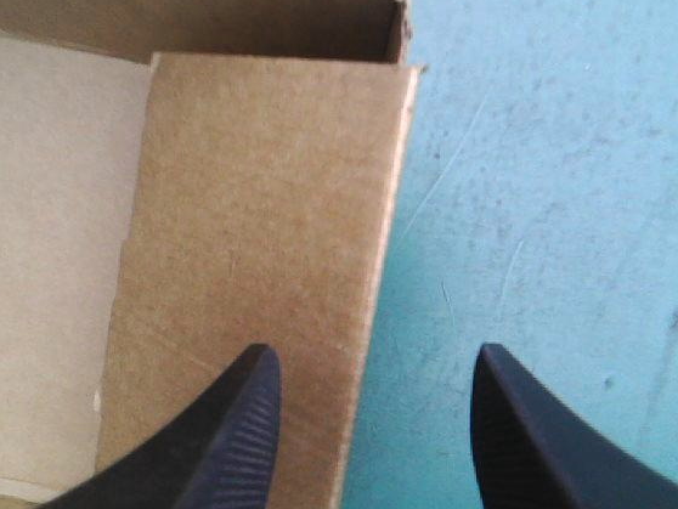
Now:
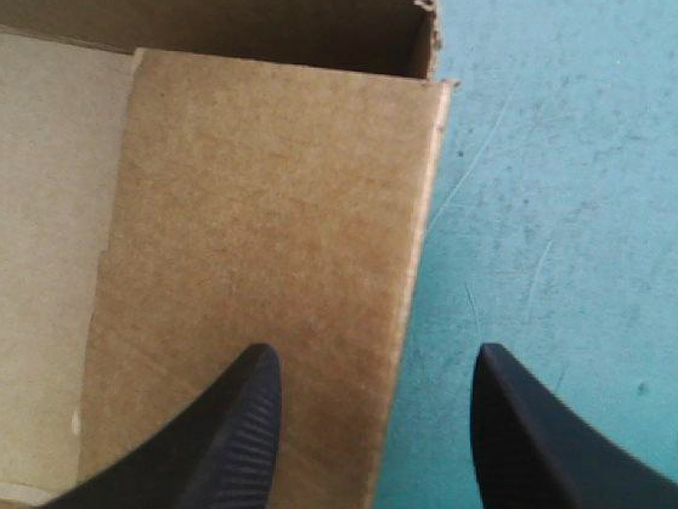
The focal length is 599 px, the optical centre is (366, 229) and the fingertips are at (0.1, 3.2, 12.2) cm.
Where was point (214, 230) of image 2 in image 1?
[217, 214]
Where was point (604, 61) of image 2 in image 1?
[574, 65]
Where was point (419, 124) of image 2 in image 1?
[391, 105]
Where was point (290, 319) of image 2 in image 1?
[279, 291]
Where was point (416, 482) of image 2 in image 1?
[394, 475]
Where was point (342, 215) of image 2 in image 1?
[324, 192]
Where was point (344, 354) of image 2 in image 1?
[324, 317]
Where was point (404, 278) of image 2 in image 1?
[376, 247]
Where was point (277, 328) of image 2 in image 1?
[269, 299]
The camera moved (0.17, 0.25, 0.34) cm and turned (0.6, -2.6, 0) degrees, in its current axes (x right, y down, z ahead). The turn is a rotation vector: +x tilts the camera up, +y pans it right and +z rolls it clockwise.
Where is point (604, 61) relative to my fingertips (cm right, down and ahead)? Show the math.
Match in image 1: (574, 65)
Lens distortion: small
With the camera's turn undone = (574, 65) rotated by (-0.6, 2.6, 0) degrees = (604, 69)
Disparity in y = 69 - 61 = 8 px, too small to triangulate
Depth by eye ~ 22.7 cm
Right of the camera = (x - centre x) * depth / focal length = (604 - 366) * 22.7 / 599 = 9.0 cm
Down from the camera = (y - centre y) * depth / focal length = (61 - 229) * 22.7 / 599 = -6.4 cm
From the fingertips = (right, down, depth) - fingertips = (9.0, -6.4, 22.7) - (0.1, 3.2, 12.2) = (8.9, -9.6, 10.5) cm
If I closed now, would that point be between the fingertips? no
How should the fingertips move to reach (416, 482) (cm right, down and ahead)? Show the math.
Match in image 1: (394, 475)
Lens distortion: small
With the camera's turn undone = (394, 475) rotated by (-0.6, 2.6, 0) degrees = (422, 483)
Disparity in x = 422 - 416 = 6 px, too small to triangulate
Depth by eye ~ 23.7 cm
Right of the camera = (x - centre x) * depth / focal length = (416 - 366) * 23.7 / 599 = 2.0 cm
Down from the camera = (y - centre y) * depth / focal length = (482 - 229) * 23.7 / 599 = 10.0 cm
From the fingertips = (right, down, depth) - fingertips = (2.0, 10.0, 23.7) - (0.1, 3.2, 12.2) = (1.9, 6.8, 11.5) cm
If I closed now, would that point be between the fingertips? no
